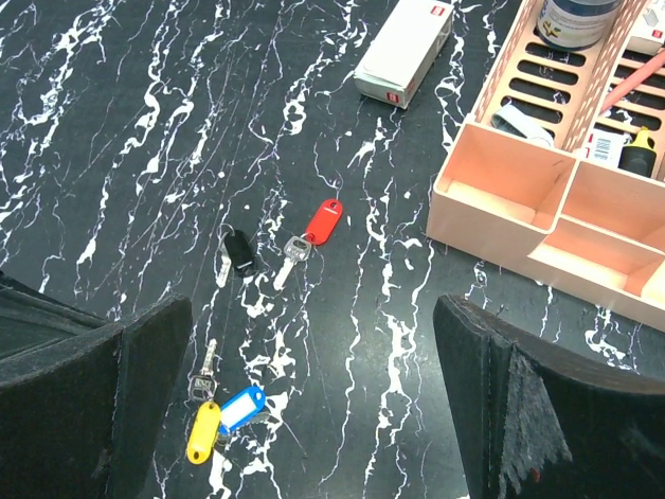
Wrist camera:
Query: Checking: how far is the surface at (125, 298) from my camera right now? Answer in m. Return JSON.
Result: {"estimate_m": 0.396}
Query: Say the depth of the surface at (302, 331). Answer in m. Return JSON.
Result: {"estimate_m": 0.361}
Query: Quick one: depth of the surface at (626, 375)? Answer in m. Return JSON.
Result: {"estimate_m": 0.074}
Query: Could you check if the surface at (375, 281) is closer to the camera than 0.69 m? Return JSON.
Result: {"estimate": true}
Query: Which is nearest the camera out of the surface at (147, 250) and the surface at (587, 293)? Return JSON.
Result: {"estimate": "surface at (587, 293)"}
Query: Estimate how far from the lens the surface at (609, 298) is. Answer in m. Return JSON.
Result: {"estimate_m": 0.313}
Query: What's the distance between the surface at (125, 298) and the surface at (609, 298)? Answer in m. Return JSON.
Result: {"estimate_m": 0.417}
